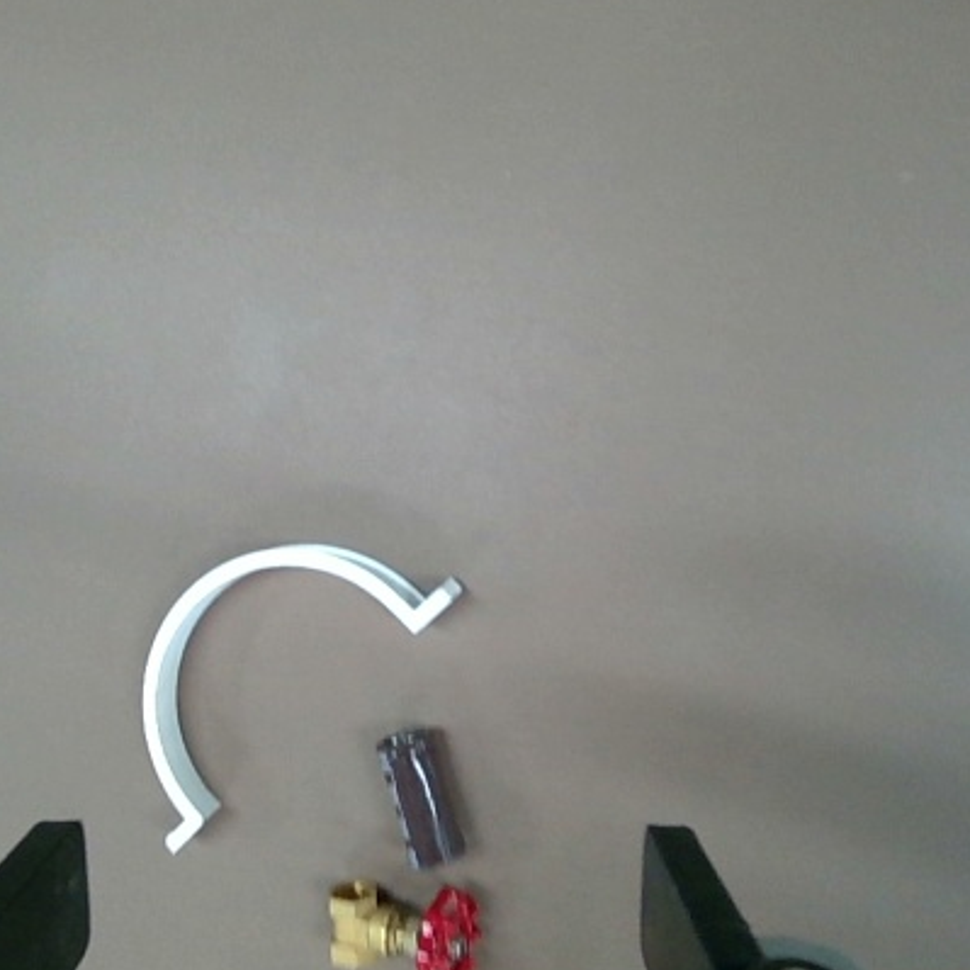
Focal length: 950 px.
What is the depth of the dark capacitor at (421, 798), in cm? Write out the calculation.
Actual size ≈ 6.6 cm
Edges: (407, 731), (436, 866)
Size in pixels = √((436 − 407)² + (866 − 731)²) = 138 px
Depth = focal length × actual size / size in pixels = 950 × 6.6 / 138 = 45.4 cm
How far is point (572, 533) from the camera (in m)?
0.453
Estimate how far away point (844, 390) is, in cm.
42.5
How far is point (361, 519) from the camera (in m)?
0.473
